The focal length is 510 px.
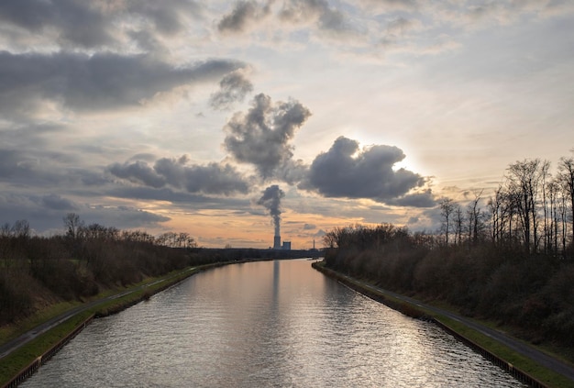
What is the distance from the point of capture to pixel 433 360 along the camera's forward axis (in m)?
38.9

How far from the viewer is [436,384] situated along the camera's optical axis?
3253 centimetres

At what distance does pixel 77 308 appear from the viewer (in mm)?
58406

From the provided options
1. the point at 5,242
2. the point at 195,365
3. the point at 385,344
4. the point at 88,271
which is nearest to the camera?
the point at 195,365

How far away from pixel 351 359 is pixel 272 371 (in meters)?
7.44

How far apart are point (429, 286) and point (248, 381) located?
45970mm

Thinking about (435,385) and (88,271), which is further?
(88,271)

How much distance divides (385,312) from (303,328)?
724 inches

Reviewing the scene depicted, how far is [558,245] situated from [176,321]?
5124cm

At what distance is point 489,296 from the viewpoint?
51000 millimetres

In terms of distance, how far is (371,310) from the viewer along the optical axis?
6794cm

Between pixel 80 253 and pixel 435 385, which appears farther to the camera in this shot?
pixel 80 253

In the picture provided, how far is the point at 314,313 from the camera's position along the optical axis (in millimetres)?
63875

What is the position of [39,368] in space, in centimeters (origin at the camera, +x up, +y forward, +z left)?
(-1181, 3438, 1675)

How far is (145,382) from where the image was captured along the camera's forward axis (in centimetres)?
3161

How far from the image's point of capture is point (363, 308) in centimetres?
6975

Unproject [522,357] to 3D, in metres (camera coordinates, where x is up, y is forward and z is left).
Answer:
(-11.25, 34.94, -16.20)

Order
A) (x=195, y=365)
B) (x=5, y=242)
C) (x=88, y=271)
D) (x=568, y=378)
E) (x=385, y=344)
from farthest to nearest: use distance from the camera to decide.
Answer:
1. (x=88, y=271)
2. (x=5, y=242)
3. (x=385, y=344)
4. (x=195, y=365)
5. (x=568, y=378)

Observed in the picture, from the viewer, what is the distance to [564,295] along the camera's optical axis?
38781mm

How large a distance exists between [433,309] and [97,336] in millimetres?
38808

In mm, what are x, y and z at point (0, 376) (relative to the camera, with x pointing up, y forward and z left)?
(-10542, 29297, 16555)

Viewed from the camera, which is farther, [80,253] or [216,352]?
[80,253]

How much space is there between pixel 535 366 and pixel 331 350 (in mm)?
15304
